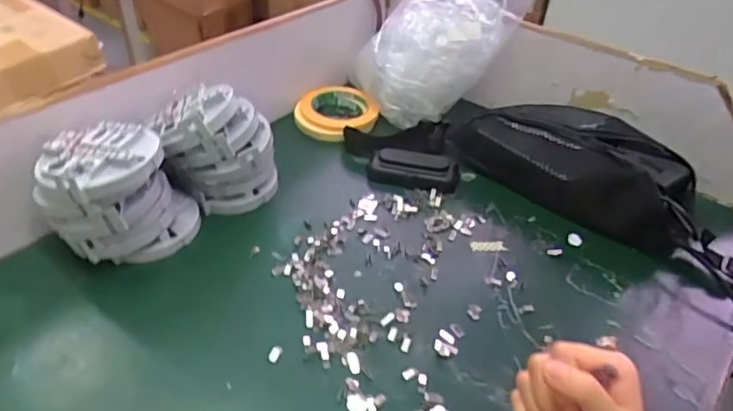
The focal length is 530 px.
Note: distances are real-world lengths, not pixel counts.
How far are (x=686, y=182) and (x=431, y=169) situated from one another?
0.886 feet

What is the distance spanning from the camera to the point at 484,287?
1.719 ft

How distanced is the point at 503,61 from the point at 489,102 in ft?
0.263

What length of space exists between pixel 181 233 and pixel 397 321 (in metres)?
0.237

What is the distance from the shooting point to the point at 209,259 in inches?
21.02

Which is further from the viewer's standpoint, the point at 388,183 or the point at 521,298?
the point at 388,183

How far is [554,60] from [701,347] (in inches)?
14.86

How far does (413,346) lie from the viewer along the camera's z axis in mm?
463

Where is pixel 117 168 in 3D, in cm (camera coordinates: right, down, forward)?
(-21.0, -3.1, 45.2)

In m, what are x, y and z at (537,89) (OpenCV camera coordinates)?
(0.234, -0.159, 0.732)

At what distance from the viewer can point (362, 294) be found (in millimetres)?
504

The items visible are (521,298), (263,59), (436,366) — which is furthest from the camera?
(263,59)

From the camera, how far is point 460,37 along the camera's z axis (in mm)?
647

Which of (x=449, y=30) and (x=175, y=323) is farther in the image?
(x=449, y=30)

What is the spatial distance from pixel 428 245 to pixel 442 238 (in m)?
0.022

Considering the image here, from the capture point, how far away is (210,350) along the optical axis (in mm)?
453

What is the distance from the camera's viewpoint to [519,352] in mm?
466

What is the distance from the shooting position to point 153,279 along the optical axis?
0.506 metres

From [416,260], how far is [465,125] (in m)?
0.202

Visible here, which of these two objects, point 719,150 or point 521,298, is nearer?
point 521,298

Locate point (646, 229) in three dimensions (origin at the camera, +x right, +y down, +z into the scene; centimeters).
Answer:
(29.7, 2.5, 56.8)

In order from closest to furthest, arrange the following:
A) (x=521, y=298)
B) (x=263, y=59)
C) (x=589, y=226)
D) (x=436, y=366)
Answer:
1. (x=436, y=366)
2. (x=521, y=298)
3. (x=589, y=226)
4. (x=263, y=59)

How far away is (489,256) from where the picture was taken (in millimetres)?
554
